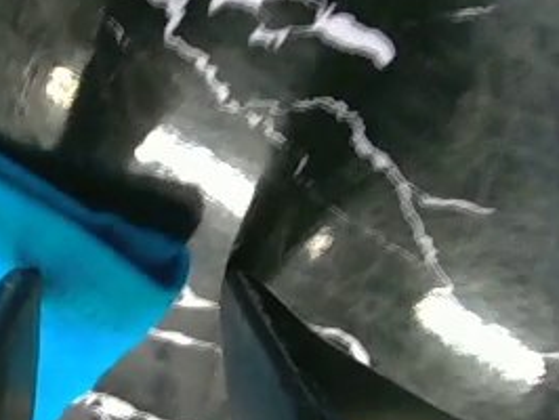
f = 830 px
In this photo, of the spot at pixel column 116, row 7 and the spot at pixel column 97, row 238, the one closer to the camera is the spot at pixel column 116, row 7.
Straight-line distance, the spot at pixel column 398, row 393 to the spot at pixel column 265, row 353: 1.8 centimetres.
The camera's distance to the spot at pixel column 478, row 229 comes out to 13.3 centimetres.
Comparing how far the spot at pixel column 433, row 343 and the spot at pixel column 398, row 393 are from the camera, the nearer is the spot at pixel column 398, row 393.
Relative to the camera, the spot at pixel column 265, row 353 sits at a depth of 10.5 centimetres.
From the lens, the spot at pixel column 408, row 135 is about 12.1 centimetres away.
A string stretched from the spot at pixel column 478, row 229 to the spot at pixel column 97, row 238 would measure 6.2 centimetres.
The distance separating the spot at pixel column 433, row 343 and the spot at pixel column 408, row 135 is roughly 4.9 centimetres.
